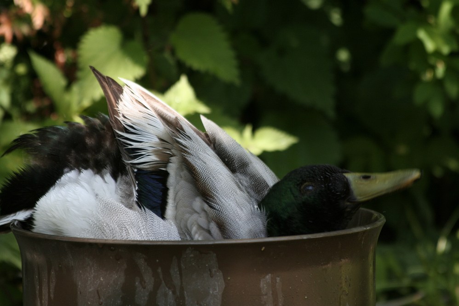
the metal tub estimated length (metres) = 0.28
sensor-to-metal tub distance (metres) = 0.62
